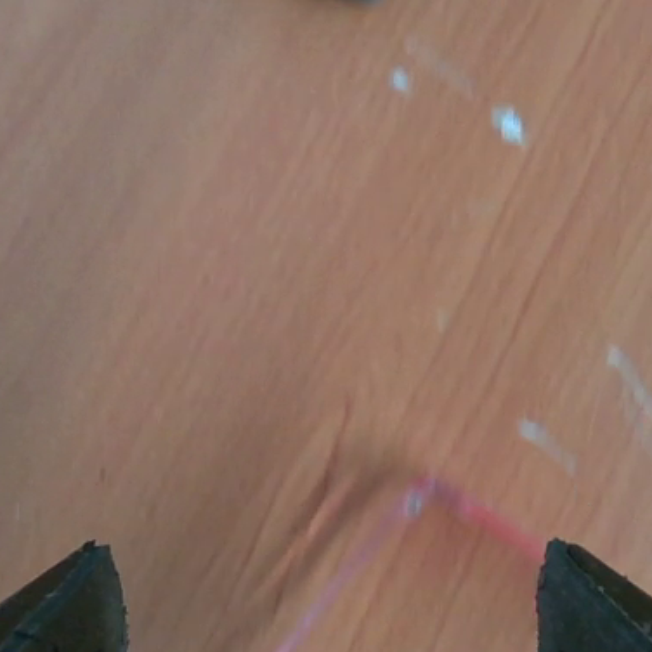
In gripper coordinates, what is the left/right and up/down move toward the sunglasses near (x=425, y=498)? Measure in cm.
2.9 centimeters right, then 5.3 centimeters down
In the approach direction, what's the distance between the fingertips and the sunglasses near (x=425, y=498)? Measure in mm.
90 millimeters
